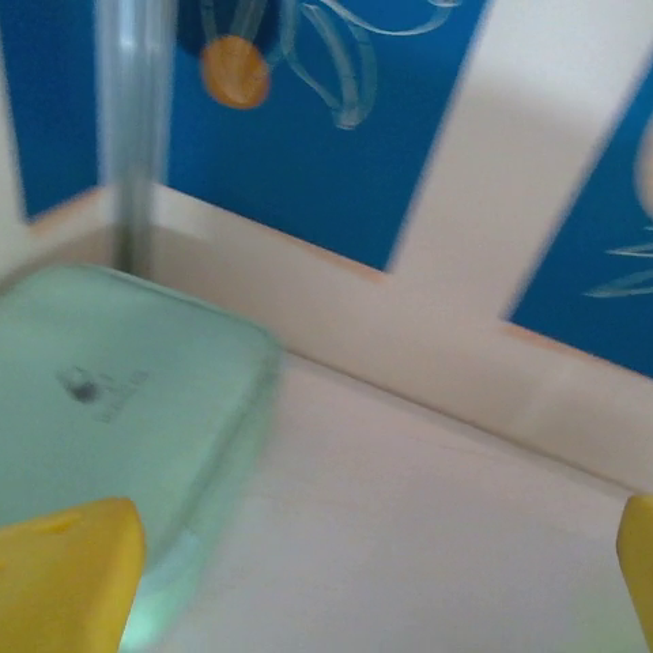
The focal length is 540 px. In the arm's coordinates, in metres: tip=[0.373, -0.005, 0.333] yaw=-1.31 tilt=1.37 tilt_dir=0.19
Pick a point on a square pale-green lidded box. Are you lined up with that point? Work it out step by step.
Square pale-green lidded box: at (72, 395)
Going straight down, the gripper lands: below the picture
Offset right in the picture ≈ -0.148 m
Offset up in the picture ≈ 0.211 m
Picture right, in the arm's axes = (cos(yaw), sin(yaw)) = (cos(-1.31), sin(-1.31)) = (0.258, -0.966)
Picture up, in the arm's axes = (-sin(yaw), cos(yaw)) = (0.966, 0.258)
Move = offset right × picture right + offset up × picture up = -0.148 × (0.258, -0.966) + 0.211 × (0.966, 0.258) = (0.166, 0.197) m
New position = tip + move = (0.373, -0.005) + (0.166, 0.197) = (0.539, 0.192) m
Length of the move = √(0.166² + 0.197²) = 0.258 m
Lined up (within 0.02 m)? 0.258 ≥ 0.02, so no
